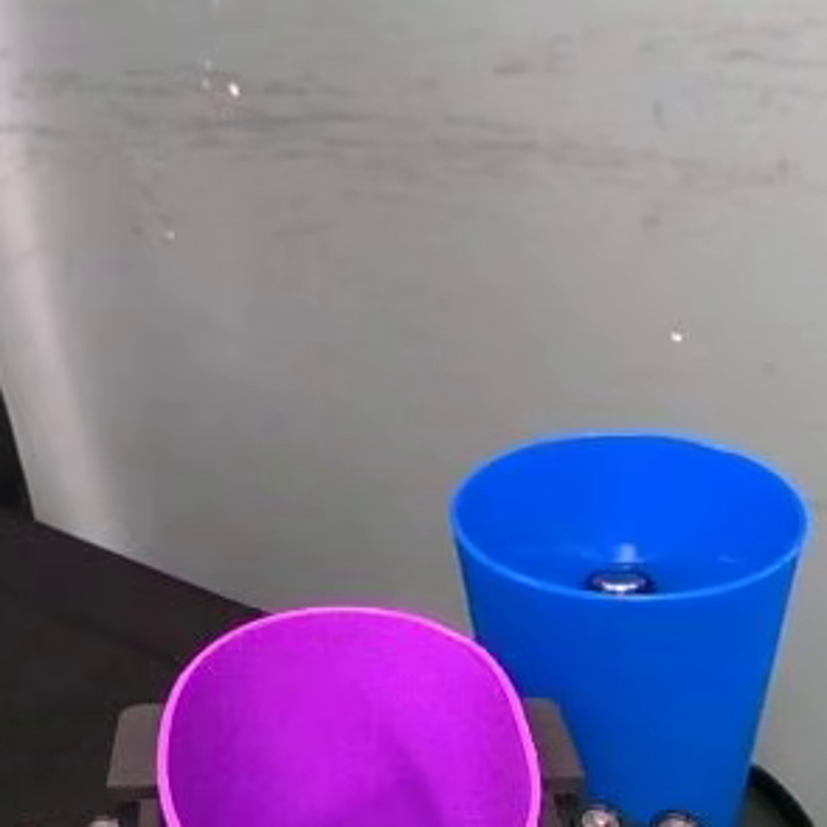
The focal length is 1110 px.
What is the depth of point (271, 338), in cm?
86.3
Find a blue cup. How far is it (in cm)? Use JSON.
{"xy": [628, 558], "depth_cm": 23.6}
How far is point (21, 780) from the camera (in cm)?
41.6
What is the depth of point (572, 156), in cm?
64.6
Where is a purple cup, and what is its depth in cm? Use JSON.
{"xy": [347, 760], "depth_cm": 17.1}
